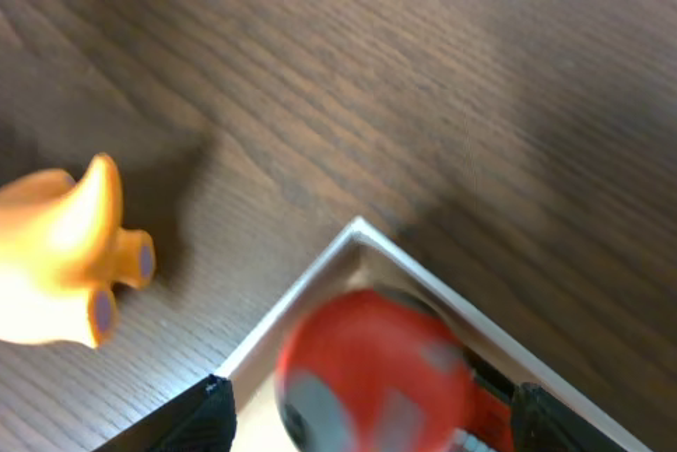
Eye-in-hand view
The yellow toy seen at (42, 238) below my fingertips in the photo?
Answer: no
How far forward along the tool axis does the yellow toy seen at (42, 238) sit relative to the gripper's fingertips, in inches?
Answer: 3.0 inches
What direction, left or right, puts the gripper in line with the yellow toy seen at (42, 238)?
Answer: left
